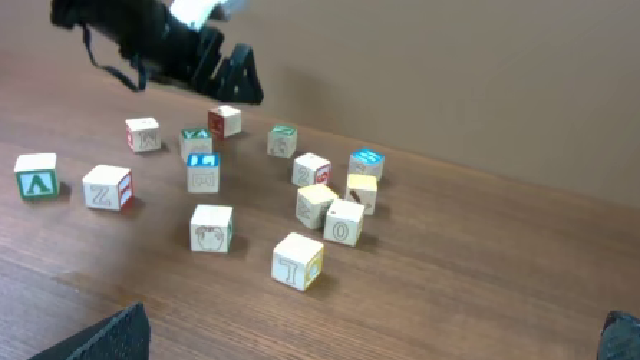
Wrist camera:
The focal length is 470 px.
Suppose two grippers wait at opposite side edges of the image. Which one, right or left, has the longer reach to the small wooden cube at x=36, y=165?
right

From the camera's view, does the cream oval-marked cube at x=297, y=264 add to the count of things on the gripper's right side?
no

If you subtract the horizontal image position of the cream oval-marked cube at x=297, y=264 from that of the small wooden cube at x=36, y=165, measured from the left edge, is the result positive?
no

